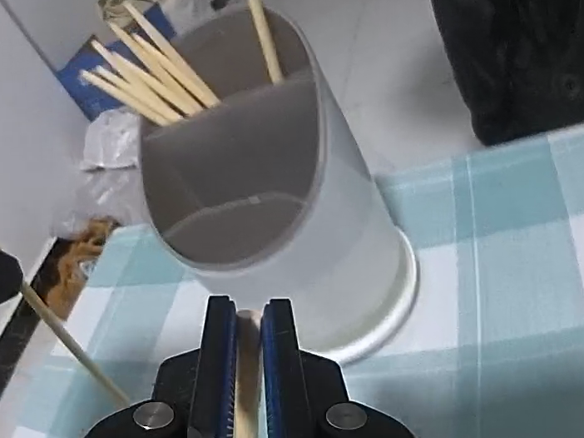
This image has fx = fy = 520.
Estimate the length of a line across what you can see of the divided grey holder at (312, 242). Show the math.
Physical size ≈ 20.3 cm
Opposite edges: (180, 36), (345, 360)
Size in pixels = sqrt((345 - 180)^2 + (360 - 36)^2) = 364 px
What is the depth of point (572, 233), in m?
0.26
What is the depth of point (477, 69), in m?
0.42
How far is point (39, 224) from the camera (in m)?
1.31
